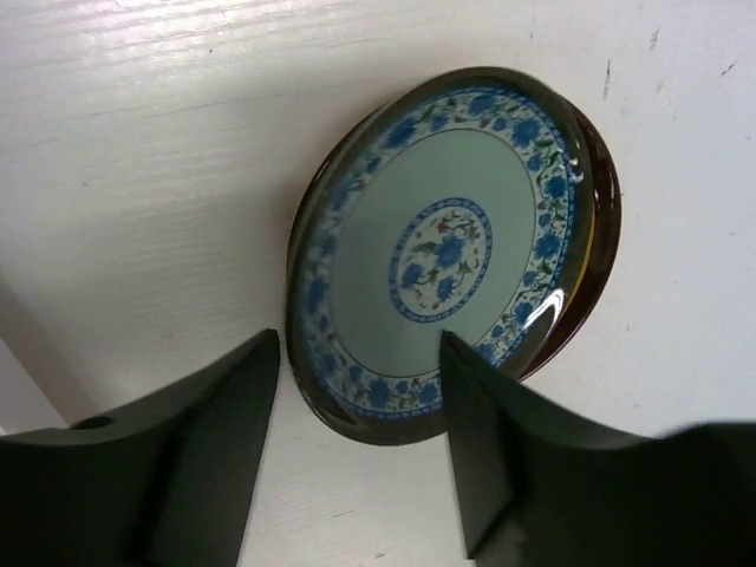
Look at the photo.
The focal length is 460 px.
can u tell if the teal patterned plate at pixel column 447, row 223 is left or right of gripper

Right.

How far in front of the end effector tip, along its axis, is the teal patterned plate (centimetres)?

Around 6.4 cm.

